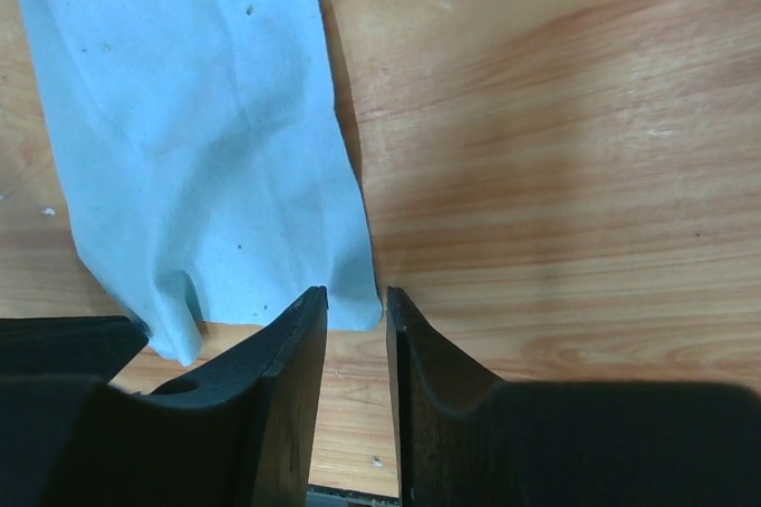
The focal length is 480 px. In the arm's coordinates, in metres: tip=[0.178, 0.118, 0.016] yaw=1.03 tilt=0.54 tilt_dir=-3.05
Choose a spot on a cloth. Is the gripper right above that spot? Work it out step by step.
Cloth: at (208, 139)
Where the gripper would land: (360, 293)
Offset right in the image ≈ -0.048 m
Offset up in the image ≈ 0.046 m
Image right, in the arm's axes = (cos(yaw), sin(yaw)) = (cos(1.03), sin(1.03)) = (0.515, 0.857)
Image up, in the arm's axes = (-sin(yaw), cos(yaw)) = (-0.857, 0.515)
Move = offset right × image right + offset up × image up = -0.048 × (0.515, 0.857) + 0.046 × (-0.857, 0.515) = (-0.064, -0.017) m
Target = tip + move = (0.178, 0.118) + (-0.064, -0.017) = (0.114, 0.101) m
Length of the move = √((-0.064)² + (-0.017)²) = 0.066 m
Lined up (within 0.02 m)? 0.066 ≥ 0.02, so no
